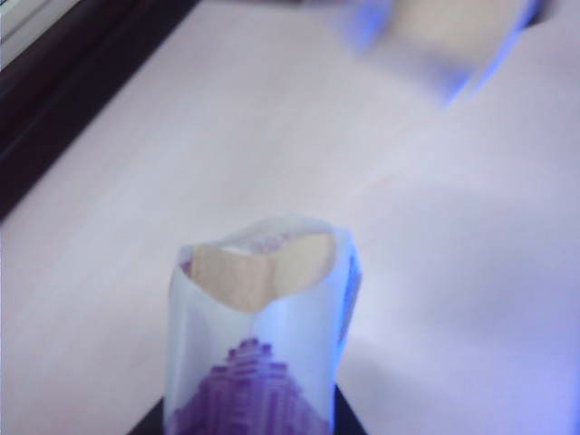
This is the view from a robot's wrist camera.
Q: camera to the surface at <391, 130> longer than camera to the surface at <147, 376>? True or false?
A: True
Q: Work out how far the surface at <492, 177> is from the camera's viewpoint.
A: About 8.3 inches
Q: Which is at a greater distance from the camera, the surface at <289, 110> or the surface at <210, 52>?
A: The surface at <210, 52>
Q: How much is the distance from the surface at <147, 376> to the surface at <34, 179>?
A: About 6.6 inches
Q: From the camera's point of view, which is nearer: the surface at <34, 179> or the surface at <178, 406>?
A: The surface at <178, 406>
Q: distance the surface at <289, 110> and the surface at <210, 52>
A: About 3.8 inches
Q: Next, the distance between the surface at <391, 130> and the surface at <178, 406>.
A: About 7.8 inches
